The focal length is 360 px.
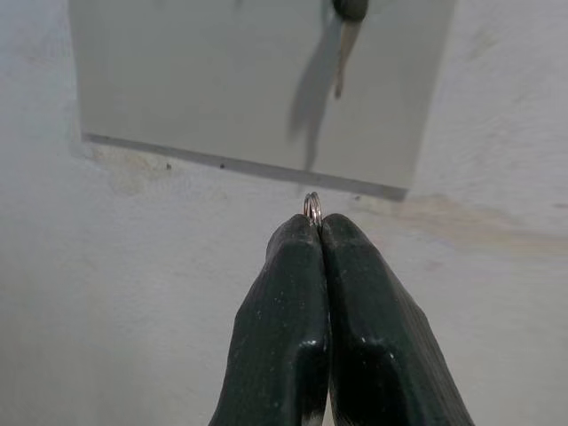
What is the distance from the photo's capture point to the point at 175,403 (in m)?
0.405

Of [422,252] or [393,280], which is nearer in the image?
[393,280]

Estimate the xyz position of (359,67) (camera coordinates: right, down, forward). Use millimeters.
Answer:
(50, -94, 240)

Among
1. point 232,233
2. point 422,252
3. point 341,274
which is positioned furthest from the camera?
point 232,233

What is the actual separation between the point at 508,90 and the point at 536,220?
3.56 inches

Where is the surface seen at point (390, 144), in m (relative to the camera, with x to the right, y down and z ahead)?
(0.075, -0.045, 0.252)

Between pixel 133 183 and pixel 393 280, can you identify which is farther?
pixel 133 183

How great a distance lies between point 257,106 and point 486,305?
0.230 metres

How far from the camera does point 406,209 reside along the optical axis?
266 mm

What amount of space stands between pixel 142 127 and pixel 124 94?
0.099 feet

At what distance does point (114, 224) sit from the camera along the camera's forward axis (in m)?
0.352

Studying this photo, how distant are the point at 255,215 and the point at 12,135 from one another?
0.261m

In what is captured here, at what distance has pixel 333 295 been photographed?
0.068 meters

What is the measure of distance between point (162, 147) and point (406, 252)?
0.219 m

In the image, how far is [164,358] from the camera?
0.388 m

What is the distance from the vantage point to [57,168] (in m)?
0.349

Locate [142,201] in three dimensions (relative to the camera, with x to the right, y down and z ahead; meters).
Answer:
(-0.132, -0.006, 0.333)

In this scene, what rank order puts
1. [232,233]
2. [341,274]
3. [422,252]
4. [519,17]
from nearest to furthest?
[341,274], [519,17], [422,252], [232,233]

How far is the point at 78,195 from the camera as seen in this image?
35.3cm

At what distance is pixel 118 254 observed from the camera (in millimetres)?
363

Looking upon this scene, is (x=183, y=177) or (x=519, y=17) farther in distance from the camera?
(x=183, y=177)

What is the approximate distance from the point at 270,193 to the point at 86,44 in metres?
0.197

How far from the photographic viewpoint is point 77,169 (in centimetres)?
34.3
